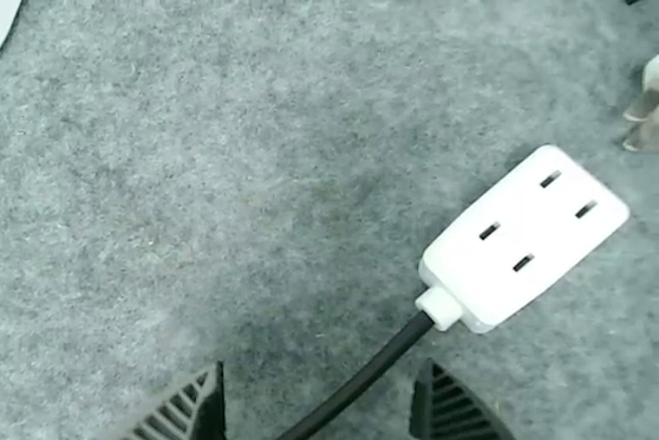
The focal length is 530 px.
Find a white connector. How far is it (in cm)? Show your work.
Location: (542, 219)
Opposite edges: (430, 315), (591, 176)
Span in pixels = sqrt((591 - 430)**2 + (315 - 176)**2) = 213 px
Real span ~ 5.6 cm
Distance from the camera = focal length * real span / span in pixels = 530 * 5.6 / 213 = 13.9 cm
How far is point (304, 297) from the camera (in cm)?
17.1
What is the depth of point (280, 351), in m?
0.167
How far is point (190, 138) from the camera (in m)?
0.193
